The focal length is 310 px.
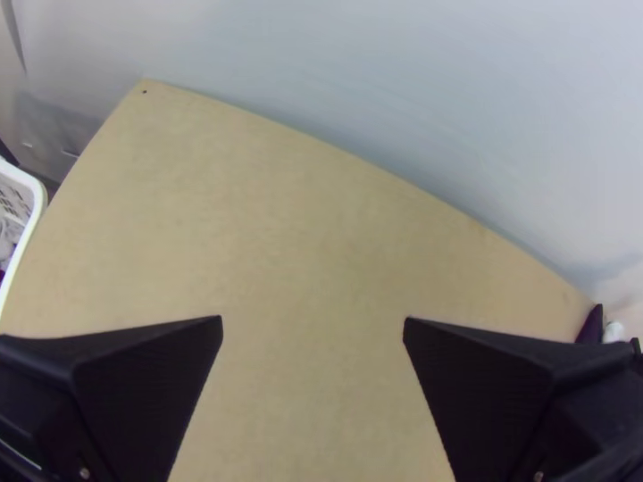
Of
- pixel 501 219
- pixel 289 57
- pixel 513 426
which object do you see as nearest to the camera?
pixel 513 426

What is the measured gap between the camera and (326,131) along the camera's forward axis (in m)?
0.431

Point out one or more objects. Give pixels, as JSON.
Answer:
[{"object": "white laundry basket", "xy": [15, 267]}]

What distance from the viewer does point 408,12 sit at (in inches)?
9.84

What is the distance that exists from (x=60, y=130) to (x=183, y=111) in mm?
508

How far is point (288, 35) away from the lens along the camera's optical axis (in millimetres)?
304

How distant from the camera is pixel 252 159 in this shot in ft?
1.267

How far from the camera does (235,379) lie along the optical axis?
29.0cm

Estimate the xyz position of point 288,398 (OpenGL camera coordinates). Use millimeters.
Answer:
(-34, -170, -300)

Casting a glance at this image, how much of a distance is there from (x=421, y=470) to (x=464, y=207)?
1.410ft

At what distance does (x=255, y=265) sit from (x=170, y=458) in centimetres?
28.1

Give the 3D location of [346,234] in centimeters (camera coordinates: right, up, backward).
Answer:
(3.1, 0.9, -39.0)

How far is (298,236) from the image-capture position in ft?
1.212

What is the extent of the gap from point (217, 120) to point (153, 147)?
0.098 metres

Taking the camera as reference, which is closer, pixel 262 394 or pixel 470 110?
pixel 262 394

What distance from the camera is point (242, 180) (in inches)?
14.60

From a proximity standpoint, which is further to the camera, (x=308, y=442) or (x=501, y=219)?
(x=501, y=219)

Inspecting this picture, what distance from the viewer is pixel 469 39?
25.5cm
